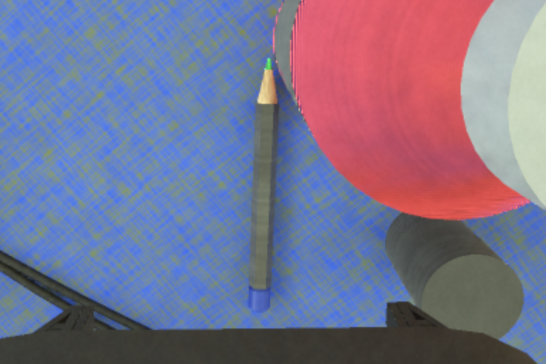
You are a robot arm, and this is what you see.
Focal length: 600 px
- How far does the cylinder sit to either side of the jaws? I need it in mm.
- 70 mm right
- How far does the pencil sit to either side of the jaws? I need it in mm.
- 10 mm right
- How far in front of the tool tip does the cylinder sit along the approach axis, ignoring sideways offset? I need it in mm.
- About 47 mm
